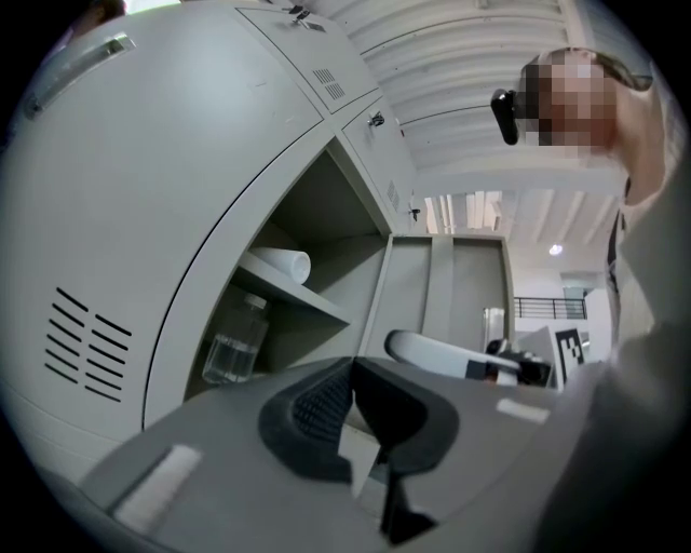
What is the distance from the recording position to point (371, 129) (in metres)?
0.29

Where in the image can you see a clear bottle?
[235, 340]

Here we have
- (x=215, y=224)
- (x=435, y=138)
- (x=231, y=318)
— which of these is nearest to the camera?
(x=215, y=224)

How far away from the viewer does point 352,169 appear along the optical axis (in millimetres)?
252

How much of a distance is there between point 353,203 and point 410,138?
5.062 feet

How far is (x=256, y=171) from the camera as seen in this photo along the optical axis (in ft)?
0.41

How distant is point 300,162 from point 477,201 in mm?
5184

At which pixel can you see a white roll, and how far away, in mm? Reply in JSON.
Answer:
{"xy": [283, 262], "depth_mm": 262}

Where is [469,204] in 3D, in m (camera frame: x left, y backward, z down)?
(-3.312, -3.612, -1.992)

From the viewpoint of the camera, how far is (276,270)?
0.678 ft

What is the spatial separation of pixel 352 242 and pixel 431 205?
4.35 metres

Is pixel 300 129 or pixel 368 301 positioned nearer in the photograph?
pixel 300 129

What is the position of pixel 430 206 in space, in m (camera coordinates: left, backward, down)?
(-2.184, -3.828, -1.872)

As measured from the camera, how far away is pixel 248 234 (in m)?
0.13

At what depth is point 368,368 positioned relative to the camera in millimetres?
88

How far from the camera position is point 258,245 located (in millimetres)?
503

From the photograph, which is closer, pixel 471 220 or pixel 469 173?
pixel 469 173

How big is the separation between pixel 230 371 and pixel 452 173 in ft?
6.30

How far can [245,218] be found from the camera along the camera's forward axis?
122mm
